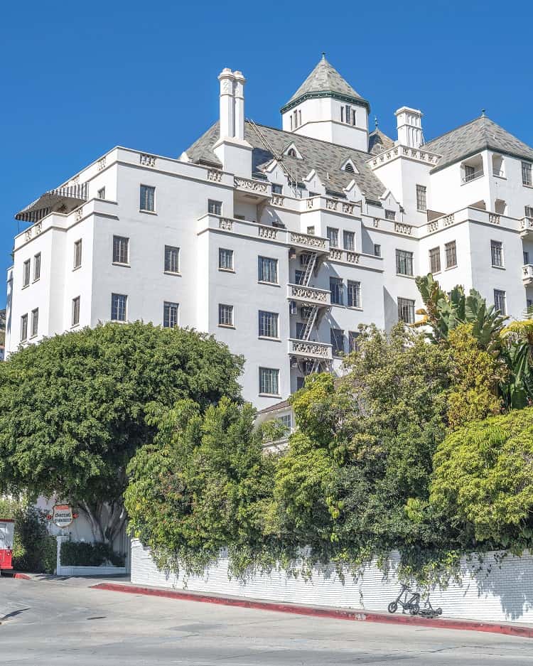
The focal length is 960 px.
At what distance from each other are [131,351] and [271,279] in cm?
1497

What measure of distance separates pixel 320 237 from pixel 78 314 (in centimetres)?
1595

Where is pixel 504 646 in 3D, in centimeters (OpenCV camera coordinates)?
(468, 615, 1881)

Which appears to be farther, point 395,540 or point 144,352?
point 144,352

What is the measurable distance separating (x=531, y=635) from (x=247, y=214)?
4037 centimetres

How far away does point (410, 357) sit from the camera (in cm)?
2666

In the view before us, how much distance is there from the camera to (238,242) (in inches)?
2110

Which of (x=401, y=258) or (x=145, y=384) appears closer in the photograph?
(x=145, y=384)

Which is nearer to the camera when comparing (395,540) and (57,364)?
(395,540)

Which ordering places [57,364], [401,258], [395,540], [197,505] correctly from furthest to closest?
1. [401,258]
2. [57,364]
3. [197,505]
4. [395,540]

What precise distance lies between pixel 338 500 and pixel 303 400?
3.00 m

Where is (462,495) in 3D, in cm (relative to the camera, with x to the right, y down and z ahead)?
(464, 384, 2264)

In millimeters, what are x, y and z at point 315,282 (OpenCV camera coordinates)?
(2905, -3011, 57219)

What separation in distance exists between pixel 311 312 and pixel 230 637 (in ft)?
116

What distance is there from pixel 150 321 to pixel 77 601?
1822 centimetres

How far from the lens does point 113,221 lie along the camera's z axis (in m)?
50.8

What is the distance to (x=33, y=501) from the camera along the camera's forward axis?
1612 inches

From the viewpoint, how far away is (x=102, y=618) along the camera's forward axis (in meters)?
26.5

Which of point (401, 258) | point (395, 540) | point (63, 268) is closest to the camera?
point (395, 540)

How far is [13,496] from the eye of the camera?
43.7 m

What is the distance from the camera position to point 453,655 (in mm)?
16766

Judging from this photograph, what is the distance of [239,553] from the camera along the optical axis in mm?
31391

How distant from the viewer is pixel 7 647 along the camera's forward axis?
1898 centimetres
